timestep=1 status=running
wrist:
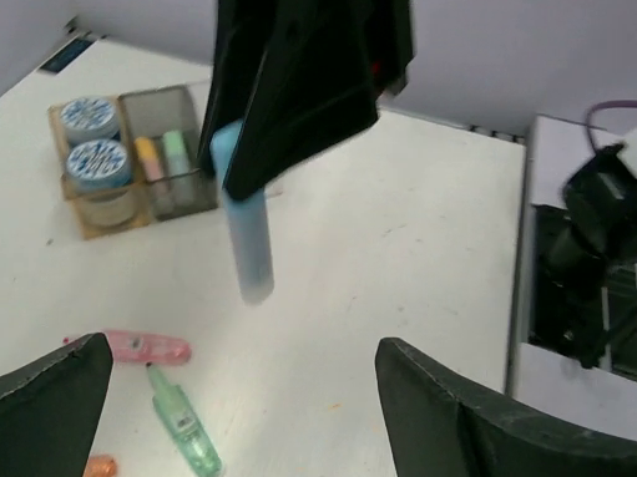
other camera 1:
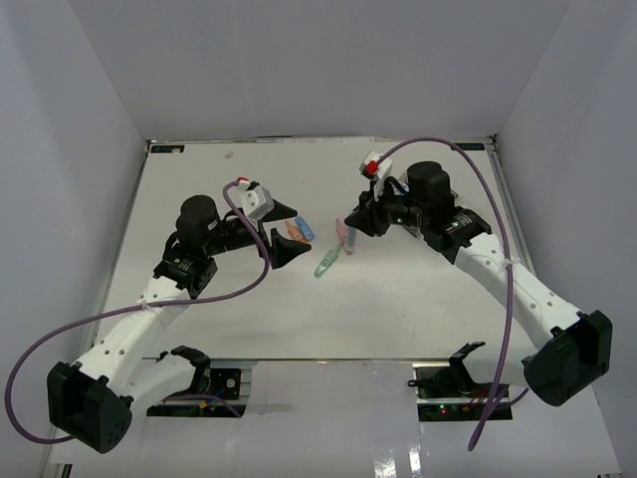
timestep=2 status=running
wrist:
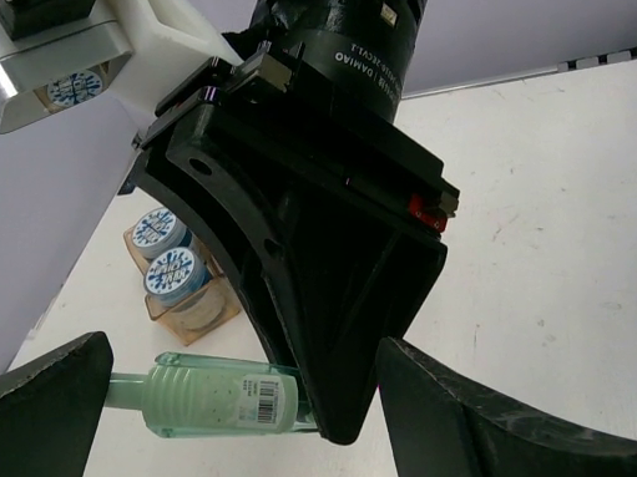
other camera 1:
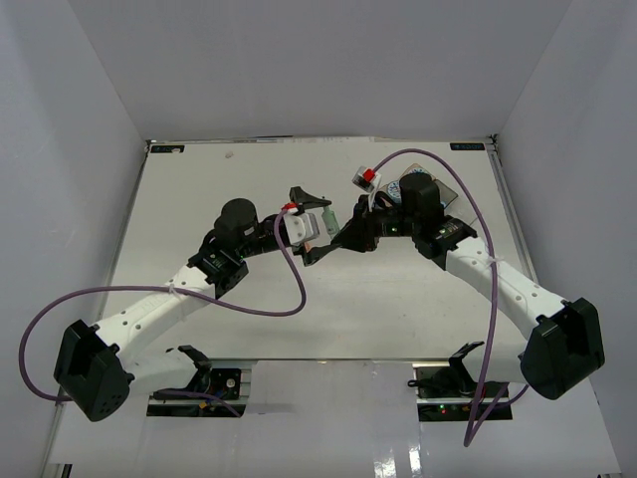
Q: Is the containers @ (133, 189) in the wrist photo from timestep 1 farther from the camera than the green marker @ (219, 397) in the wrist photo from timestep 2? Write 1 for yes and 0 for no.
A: 1
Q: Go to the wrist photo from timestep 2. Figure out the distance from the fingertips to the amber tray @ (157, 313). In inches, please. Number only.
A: 14.1
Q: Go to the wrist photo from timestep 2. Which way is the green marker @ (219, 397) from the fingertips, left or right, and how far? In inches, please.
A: 0.3 left
